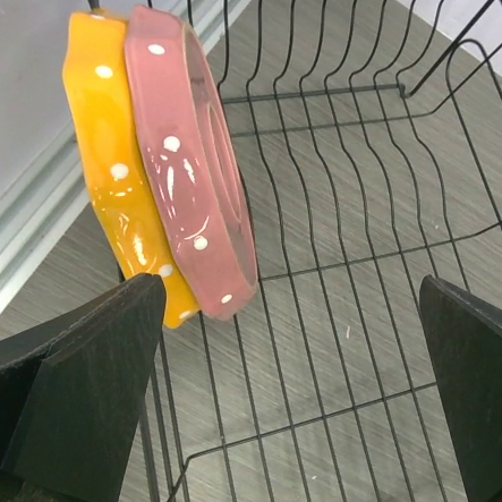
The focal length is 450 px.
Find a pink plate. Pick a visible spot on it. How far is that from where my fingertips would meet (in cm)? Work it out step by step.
Where the fingertips would meet: pixel (291, 287), depth ~ 14.9 cm
Pink plate: pixel (183, 136), depth ~ 19.5 cm
Ahead = object depth - fingertip depth = 19.5 - 14.9 = 4.6 cm
Right of the fingertips ~ -4.9 cm
Down from the fingertips ~ -6.0 cm
Straight-line distance = sqrt(ahead**2 + right**2 + down**2) = sqrt(4.6**2 + (-4.9)**2 + (-6.0)**2) = 9.0 cm
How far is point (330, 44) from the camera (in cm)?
46.7
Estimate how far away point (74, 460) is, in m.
0.090
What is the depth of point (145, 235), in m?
0.206
